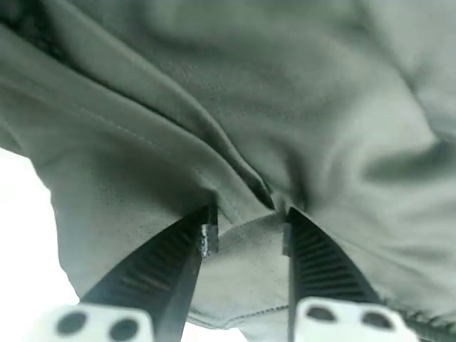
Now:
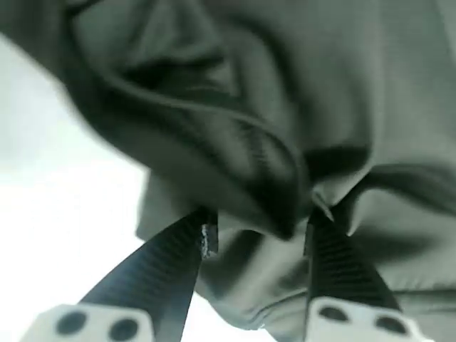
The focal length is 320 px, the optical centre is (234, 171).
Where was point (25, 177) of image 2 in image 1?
out of view
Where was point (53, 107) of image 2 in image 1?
out of view
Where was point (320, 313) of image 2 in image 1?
on the gripper
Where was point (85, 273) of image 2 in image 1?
[20, 312]
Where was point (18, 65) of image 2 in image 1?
out of view
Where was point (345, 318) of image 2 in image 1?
on the gripper
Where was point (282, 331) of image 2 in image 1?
out of view
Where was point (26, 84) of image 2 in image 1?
out of view
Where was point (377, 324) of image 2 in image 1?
on the gripper
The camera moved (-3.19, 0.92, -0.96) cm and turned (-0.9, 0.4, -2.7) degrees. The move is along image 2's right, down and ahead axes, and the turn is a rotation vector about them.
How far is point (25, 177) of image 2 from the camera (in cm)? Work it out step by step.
Match in image 1: out of view, so can't triangulate
Depth ≈ 14.2 cm
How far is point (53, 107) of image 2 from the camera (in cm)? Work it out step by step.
Match in image 1: out of view, so can't triangulate
Depth ≈ 12.9 cm
